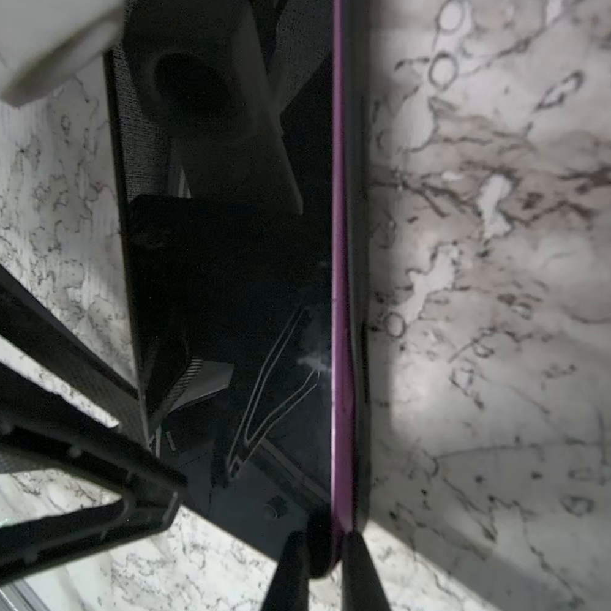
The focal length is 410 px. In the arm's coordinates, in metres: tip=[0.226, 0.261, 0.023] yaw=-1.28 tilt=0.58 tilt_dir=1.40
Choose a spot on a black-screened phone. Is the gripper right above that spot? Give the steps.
Black-screened phone: pixel (239, 326)
Going straight down, the gripper lands at: (331, 546)
Error right in the picture ~ -0.026 m
Error up in the picture ~ 0.047 m
Picture right, in the arm's axes = (cos(yaw), sin(yaw)) = (cos(-1.28), sin(-1.28)) = (0.287, -0.958)
Picture up, in the arm's axes = (-sin(yaw), cos(yaw)) = (0.958, 0.287)
Move = error right * picture right + error up * picture up = -0.026 * (0.287, -0.958) + 0.047 * (0.958, 0.287) = (0.038, 0.038) m
Goal = tip + move = (0.226, 0.261) + (0.038, 0.038) = (0.264, 0.299) m
Distance to move = sqrt(0.038**2 + 0.038**2) = 0.054 m
Lined up (within 0.02 m)? 0.054 >= 0.02, so no
